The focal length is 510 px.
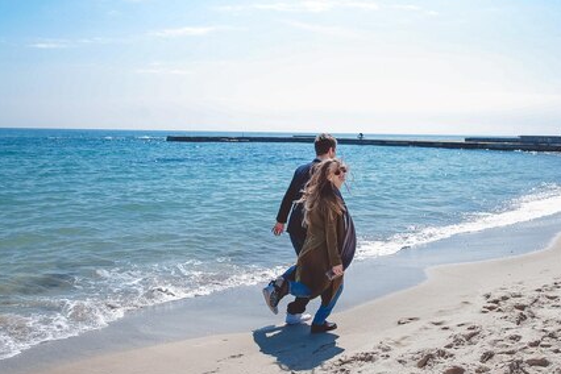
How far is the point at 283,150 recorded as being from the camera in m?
73.4

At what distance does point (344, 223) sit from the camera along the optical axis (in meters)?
4.81

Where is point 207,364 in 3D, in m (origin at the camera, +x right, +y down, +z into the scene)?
(-0.60, 1.49, 4.43)

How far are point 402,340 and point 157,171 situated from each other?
1015 inches

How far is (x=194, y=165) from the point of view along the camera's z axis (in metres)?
37.2

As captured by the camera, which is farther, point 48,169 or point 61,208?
point 48,169

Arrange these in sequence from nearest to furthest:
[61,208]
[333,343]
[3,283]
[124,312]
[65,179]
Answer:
[333,343] → [124,312] → [3,283] → [61,208] → [65,179]

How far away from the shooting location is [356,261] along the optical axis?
842 centimetres

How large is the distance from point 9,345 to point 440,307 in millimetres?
4347

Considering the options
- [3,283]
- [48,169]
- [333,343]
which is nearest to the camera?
[333,343]

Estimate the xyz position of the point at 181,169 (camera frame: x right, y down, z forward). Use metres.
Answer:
(-6.10, -1.13, 32.03)

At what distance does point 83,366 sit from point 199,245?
5048 mm

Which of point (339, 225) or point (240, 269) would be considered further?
point (240, 269)

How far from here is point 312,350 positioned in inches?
177

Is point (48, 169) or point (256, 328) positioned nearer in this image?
point (256, 328)

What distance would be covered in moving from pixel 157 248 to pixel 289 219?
4.84 meters

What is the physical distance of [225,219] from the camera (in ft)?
40.8

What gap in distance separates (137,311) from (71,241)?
420cm

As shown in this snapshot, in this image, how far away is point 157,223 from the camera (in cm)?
1181

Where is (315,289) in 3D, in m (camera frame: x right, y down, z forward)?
(0.34, 0.98, 4.91)

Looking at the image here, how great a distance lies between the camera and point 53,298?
6632 millimetres

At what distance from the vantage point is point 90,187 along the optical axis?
1909cm

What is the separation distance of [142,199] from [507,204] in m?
11.4
